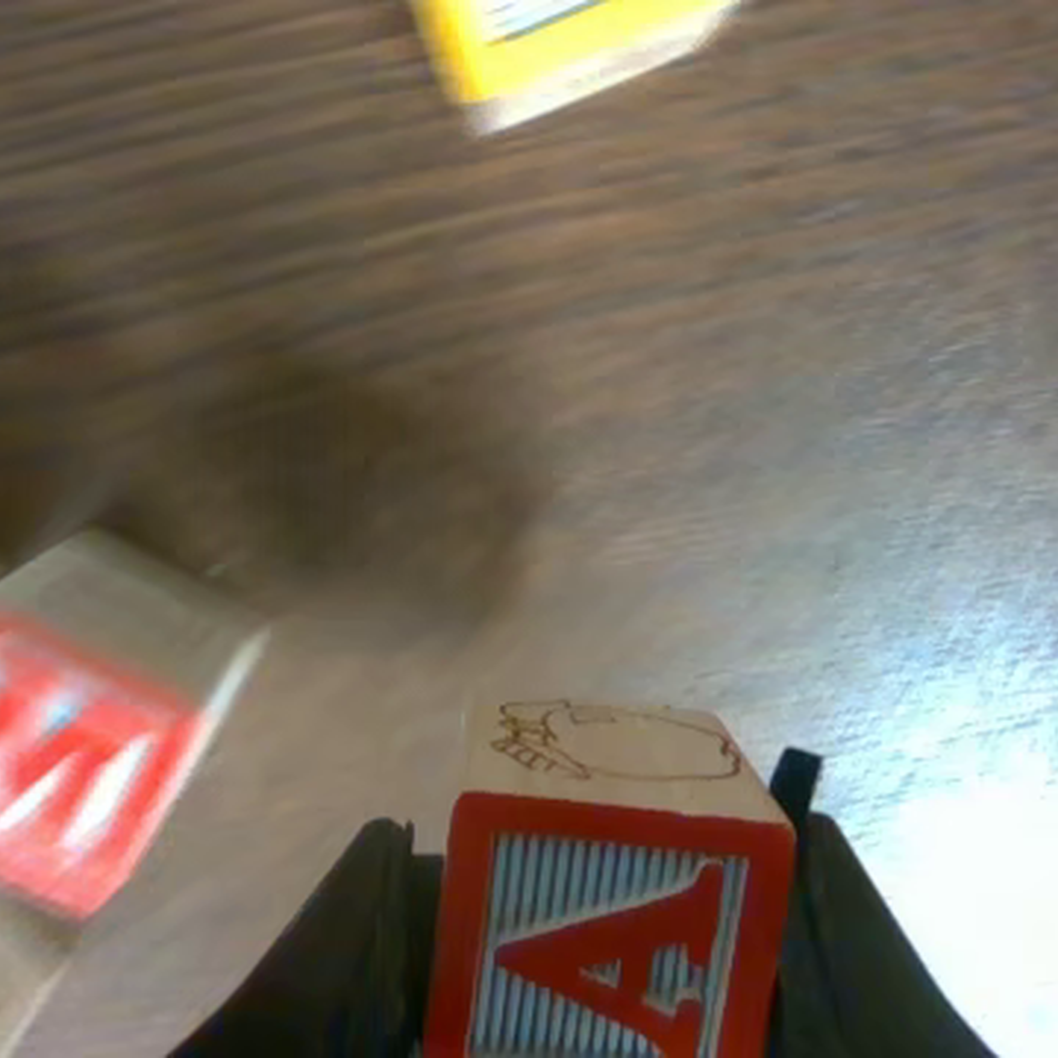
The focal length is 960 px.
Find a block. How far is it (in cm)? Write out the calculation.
Pixel: (621, 833)
Edge pixels: (446, 877), (786, 897)
Size in the image = √((786 − 446)² + (897 − 877)²) = 341 px
True size ≈ 2.6 cm
Distance = focal length × true size / size in the image = 960 × 2.6 / 341 = 7.3 cm
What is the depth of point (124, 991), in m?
0.158
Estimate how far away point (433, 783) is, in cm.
14.8
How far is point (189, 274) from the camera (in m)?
0.125
